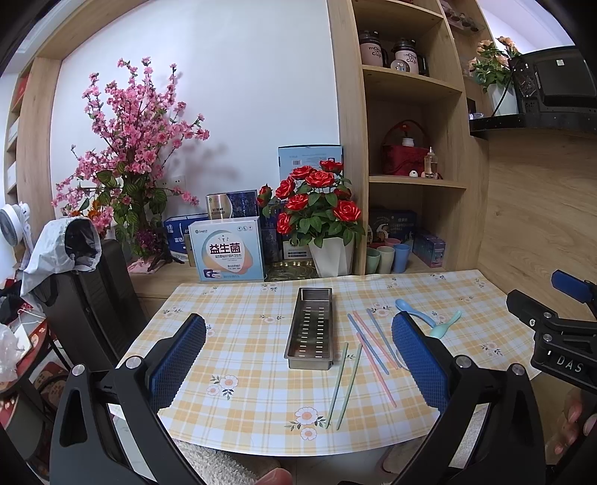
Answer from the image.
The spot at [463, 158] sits 643 millimetres from the camera.
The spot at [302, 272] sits 914 millimetres from the camera.
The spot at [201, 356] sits 460 millimetres from the camera.
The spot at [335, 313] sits 611 millimetres from the camera.
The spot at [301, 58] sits 806 millimetres from the camera.
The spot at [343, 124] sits 842 millimetres from the camera.
